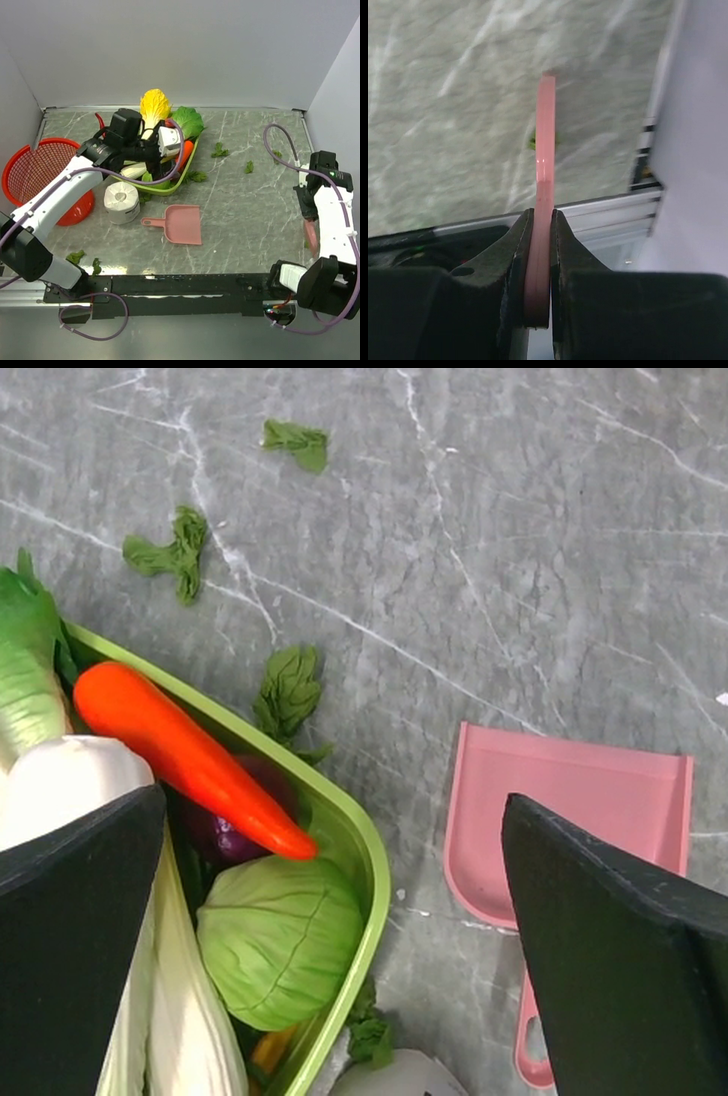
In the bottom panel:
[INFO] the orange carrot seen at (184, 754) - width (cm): 3.3
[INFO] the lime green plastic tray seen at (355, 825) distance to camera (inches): 12.8
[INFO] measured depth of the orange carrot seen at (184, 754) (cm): 32.3
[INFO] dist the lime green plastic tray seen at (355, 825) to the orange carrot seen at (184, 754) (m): 0.101
